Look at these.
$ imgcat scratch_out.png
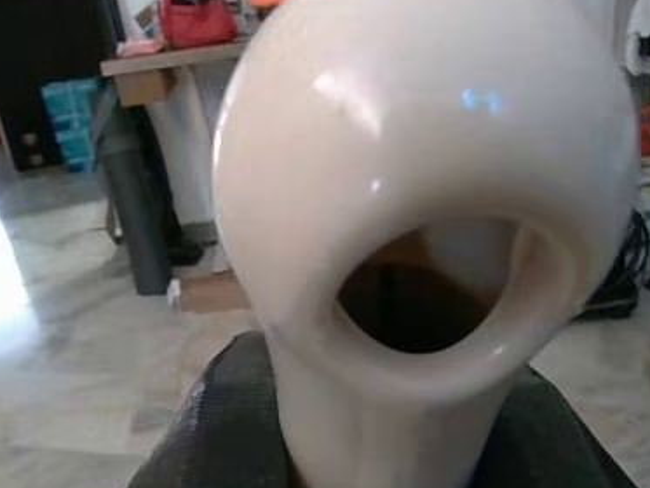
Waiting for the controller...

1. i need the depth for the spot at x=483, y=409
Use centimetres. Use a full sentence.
The image puts the spot at x=483, y=409 at a depth of 6.1 centimetres.
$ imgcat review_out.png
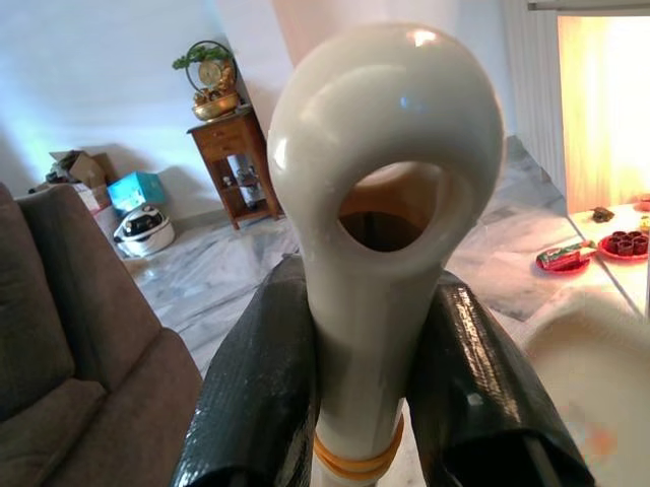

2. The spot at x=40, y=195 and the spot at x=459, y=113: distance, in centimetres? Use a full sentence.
The straight-line distance between the spot at x=40, y=195 and the spot at x=459, y=113 is 88.3 centimetres.
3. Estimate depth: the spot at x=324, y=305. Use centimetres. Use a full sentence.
The distance between the lens and the spot at x=324, y=305 is 6.6 centimetres.
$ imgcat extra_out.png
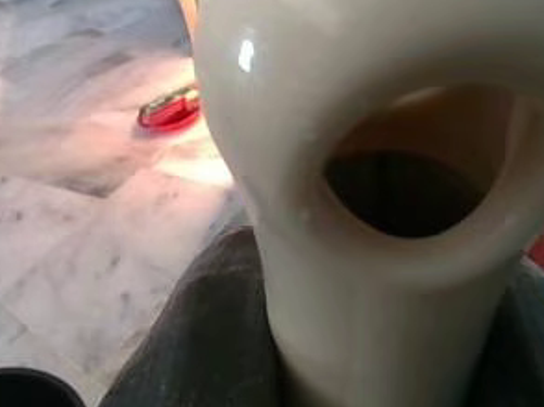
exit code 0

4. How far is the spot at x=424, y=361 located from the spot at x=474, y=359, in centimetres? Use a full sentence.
Measured in 3D, the distance from the spot at x=424, y=361 to the spot at x=474, y=359 is 0.7 centimetres.
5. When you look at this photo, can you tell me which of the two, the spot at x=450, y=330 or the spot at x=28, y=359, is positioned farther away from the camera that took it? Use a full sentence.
Given the spot at x=450, y=330 and the spot at x=28, y=359, the farther one from the lens is the spot at x=28, y=359.
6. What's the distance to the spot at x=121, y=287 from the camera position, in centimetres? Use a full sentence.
From where the picture was taken, the spot at x=121, y=287 is about 129.6 centimetres away.
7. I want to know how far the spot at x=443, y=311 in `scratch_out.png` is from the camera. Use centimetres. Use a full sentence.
Along the camera's viewing axis, the spot at x=443, y=311 in `scratch_out.png` is 6.5 centimetres out.
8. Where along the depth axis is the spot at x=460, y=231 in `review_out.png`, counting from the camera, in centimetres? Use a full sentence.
Measured from the camera, the spot at x=460, y=231 in `review_out.png` is 6.3 centimetres away.
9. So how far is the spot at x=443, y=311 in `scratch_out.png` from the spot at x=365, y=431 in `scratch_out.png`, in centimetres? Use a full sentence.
The estimated distance from the spot at x=365, y=431 in `scratch_out.png` to the spot at x=443, y=311 in `scratch_out.png` is 1.3 centimetres.
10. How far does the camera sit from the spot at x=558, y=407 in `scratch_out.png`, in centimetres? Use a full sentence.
The range from the camera to the spot at x=558, y=407 in `scratch_out.png` is 7.4 centimetres.
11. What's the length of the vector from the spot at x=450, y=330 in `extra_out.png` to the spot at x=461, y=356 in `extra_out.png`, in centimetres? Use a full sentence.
The distance of the spot at x=450, y=330 in `extra_out.png` from the spot at x=461, y=356 in `extra_out.png` is about 0.5 centimetres.
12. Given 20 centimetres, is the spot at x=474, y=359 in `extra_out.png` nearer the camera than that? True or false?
true
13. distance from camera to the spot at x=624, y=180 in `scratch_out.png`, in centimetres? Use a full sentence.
The camera is separated from the spot at x=624, y=180 in `scratch_out.png` by 6.3 centimetres.
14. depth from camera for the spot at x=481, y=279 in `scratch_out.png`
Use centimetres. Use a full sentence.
The depth of the spot at x=481, y=279 in `scratch_out.png` is 6.4 centimetres.
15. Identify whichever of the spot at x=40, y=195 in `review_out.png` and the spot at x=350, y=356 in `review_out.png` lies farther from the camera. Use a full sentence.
Between the spot at x=40, y=195 in `review_out.png` and the spot at x=350, y=356 in `review_out.png`, the more distant from the lens is the spot at x=40, y=195 in `review_out.png`.
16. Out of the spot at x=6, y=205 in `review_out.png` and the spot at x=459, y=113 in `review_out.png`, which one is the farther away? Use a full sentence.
Of the pair the spot at x=6, y=205 in `review_out.png` and the spot at x=459, y=113 in `review_out.png`, the one farther out is the spot at x=6, y=205 in `review_out.png`.
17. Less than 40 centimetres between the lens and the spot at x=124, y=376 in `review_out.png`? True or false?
false
